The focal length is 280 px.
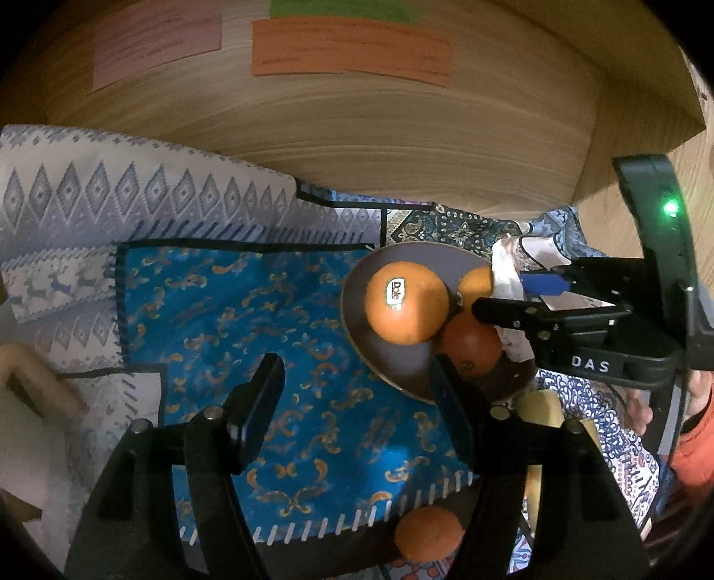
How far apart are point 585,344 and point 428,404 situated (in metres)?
0.121

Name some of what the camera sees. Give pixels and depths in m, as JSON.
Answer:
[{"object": "blue cloth", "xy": [268, 335], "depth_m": 0.213}, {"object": "pale pinkish papery-skinned bulb", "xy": [504, 272], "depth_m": 0.156}, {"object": "biggest", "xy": [406, 304], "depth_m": 0.187}, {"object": "dark round plate", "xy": [393, 370], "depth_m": 0.188}]

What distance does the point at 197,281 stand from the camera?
0.168m

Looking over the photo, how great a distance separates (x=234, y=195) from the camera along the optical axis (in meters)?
0.155

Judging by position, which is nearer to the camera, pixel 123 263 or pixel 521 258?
pixel 123 263

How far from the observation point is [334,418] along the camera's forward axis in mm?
173

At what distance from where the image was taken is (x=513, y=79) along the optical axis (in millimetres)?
222

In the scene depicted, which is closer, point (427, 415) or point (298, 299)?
point (427, 415)

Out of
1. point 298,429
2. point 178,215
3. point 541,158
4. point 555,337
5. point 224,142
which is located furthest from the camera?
point 541,158

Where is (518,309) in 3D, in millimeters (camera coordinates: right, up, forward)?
(95, -13, 141)

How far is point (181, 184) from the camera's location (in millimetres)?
120

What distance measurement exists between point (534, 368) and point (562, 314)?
3.74 inches

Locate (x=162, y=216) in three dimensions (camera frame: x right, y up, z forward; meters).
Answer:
(-0.108, 0.040, 0.121)

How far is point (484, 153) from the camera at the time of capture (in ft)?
0.962

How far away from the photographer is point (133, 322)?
0.146 metres

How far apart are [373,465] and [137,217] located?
20.2cm

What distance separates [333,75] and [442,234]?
23.2cm

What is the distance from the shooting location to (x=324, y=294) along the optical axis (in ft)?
0.856
